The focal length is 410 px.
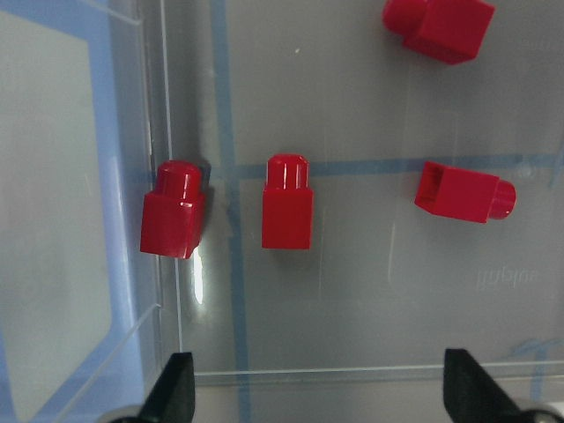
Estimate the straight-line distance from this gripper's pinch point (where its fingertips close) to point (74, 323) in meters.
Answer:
0.107

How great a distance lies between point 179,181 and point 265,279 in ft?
0.318

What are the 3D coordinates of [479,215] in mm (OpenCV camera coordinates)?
(122, 1, 255)

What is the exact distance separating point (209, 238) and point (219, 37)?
0.132 meters

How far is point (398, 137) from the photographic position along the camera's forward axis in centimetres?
27.7

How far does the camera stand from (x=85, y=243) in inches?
7.43

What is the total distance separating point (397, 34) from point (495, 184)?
4.46 inches

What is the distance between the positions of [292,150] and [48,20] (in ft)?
0.509

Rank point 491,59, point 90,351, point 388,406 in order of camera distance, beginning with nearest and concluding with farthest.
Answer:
point 90,351 → point 491,59 → point 388,406

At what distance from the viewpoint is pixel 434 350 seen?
312 mm

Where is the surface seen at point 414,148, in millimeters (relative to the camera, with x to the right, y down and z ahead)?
(89, -44, 279)

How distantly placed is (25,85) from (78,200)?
54 millimetres

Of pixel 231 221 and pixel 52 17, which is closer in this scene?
pixel 52 17

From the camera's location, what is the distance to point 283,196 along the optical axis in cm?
24.5

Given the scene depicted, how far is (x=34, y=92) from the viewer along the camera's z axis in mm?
151

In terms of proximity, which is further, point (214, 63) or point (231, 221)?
point (231, 221)

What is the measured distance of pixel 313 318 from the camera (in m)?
0.303

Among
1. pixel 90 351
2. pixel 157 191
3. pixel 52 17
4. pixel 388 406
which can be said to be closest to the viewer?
pixel 52 17

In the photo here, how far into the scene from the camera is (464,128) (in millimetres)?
277

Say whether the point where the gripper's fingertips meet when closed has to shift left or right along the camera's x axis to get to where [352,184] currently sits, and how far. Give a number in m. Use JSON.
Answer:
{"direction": "right", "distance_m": 0.035}

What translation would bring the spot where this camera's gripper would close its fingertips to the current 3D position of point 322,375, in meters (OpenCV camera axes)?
(0.016, 0.067, 0.152)

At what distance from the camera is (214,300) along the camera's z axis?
0.971ft

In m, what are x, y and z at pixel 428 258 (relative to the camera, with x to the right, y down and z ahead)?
(0.105, 0.033, 0.297)

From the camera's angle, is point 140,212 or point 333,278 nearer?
point 140,212

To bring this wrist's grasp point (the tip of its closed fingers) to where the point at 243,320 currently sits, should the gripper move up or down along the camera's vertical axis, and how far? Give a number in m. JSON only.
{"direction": "down", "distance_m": 0.021}

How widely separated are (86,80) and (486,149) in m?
0.248

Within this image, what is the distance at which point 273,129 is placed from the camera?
0.272 metres
